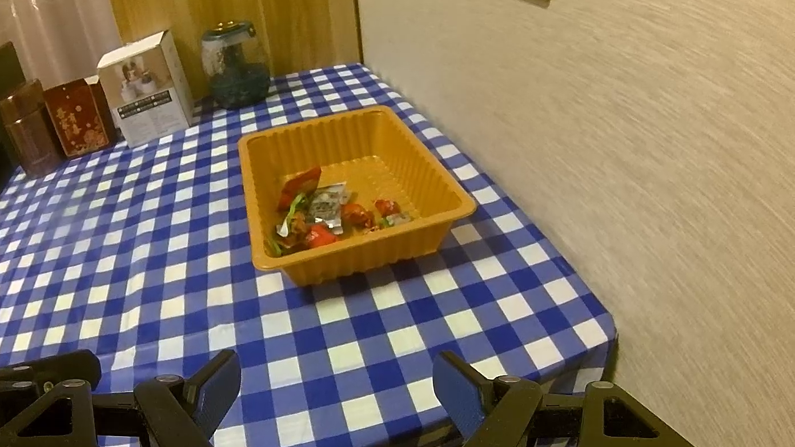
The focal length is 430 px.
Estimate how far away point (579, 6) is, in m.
0.274
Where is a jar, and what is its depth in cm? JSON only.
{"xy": [235, 63], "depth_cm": 72.2}
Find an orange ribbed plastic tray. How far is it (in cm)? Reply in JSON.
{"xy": [365, 148], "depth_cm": 59.2}
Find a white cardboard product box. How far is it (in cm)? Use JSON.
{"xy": [143, 78], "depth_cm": 67.4}
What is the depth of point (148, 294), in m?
0.451
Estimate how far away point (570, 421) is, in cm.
7.8
